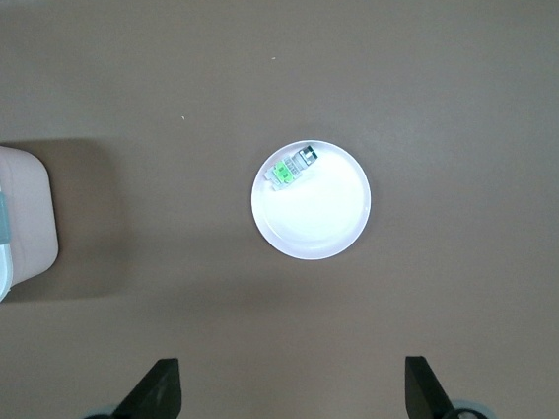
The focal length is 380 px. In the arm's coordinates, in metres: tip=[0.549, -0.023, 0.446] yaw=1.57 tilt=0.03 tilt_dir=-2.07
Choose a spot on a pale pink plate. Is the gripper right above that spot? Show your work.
Pale pink plate: at (321, 223)
Going straight down, the gripper lands at: (315, 233)
Error right in the image ≈ 0.011 m
Error up in the image ≈ 0.015 m
Image right, in the arm's axes = (cos(yaw), sin(yaw)) = (cos(1.57), sin(1.57)) = (0.001, 1.000)
Image up, in the arm's axes = (-sin(yaw), cos(yaw)) = (-1.000, 0.001)
Move = error right × image right + error up × image up = 0.011 × (0.001, 1.000) + 0.015 × (-1.000, 0.001) = (-0.015, 0.011) m
Goal = tip + move = (0.549, -0.023) + (-0.015, 0.011) = (0.534, -0.012) m
Length of the move = √((-0.015)² + 0.011²) = 0.019 m
Lined up (within 0.02 m)? 0.019 < 0.02, so yes
